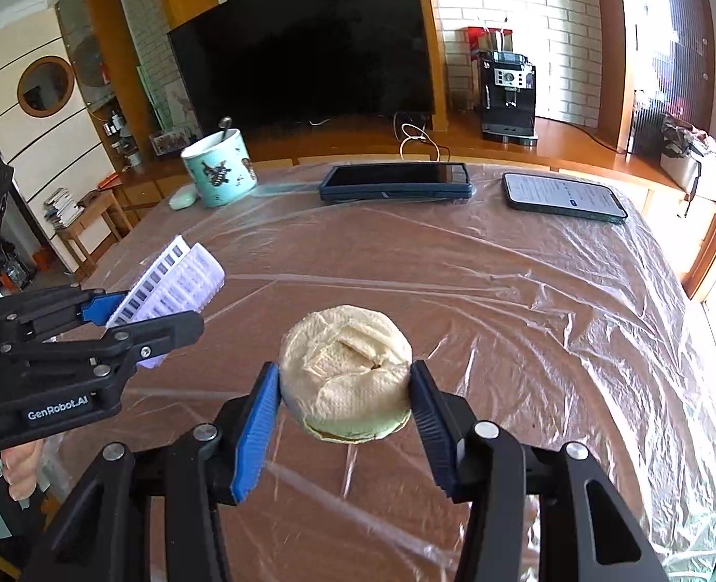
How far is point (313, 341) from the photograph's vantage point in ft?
0.400

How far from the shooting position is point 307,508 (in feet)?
0.449

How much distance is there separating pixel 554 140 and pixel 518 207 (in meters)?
1.136

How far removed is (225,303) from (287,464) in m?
0.148

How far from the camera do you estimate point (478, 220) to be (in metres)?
0.276

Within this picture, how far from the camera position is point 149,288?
15.5cm

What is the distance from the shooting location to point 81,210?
1640 mm

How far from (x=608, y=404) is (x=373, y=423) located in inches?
6.04

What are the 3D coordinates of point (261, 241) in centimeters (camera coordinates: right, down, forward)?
(-9.5, -5.0, 30.5)

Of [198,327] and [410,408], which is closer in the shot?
[410,408]

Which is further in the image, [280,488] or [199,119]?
[199,119]

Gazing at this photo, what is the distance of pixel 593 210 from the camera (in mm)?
255

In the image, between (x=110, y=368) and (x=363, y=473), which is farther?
(x=363, y=473)

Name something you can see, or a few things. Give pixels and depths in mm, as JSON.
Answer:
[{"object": "phone", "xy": [564, 197], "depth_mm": 275}, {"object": "table", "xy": [543, 319], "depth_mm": 192}, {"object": "crumpled beige paper ball", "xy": [346, 387], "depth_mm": 107}]

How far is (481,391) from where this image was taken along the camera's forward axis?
16.8 cm

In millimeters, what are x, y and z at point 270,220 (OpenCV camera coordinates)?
(-94, -75, 329)

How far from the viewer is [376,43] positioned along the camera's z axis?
0.979 metres

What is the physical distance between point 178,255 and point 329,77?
1.328 m
